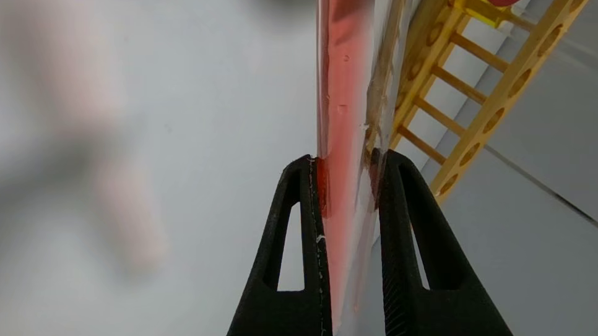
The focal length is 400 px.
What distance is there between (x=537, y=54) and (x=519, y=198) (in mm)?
260

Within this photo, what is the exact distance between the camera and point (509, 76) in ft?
0.821

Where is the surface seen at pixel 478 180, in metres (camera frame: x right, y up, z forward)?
(0.223, -0.016, 0.492)

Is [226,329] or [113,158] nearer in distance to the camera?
[113,158]

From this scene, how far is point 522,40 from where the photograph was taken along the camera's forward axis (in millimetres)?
435

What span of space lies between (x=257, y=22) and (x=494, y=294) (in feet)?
1.523

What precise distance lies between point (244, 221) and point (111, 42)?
0.184 metres

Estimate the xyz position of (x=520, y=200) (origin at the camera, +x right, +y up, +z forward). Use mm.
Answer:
(260, -38, 459)

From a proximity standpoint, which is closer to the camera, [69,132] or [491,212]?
[69,132]

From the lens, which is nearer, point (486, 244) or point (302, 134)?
point (302, 134)

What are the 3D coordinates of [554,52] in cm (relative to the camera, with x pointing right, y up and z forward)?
(26.9, 12.2, 41.5)

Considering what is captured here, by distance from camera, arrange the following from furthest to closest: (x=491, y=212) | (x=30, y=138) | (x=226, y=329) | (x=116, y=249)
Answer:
1. (x=491, y=212)
2. (x=226, y=329)
3. (x=116, y=249)
4. (x=30, y=138)

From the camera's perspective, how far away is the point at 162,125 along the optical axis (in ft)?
0.662

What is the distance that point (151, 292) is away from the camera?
0.943 ft

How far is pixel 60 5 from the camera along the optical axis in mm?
140

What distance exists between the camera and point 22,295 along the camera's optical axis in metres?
0.205

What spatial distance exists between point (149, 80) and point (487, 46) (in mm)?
369

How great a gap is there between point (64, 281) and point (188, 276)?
10.1 centimetres

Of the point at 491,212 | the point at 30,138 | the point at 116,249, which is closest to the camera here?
the point at 30,138

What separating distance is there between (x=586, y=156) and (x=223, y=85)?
0.393m

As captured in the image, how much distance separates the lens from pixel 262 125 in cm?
25.7

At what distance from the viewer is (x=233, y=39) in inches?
7.82

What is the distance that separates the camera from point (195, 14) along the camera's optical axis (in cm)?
17.7
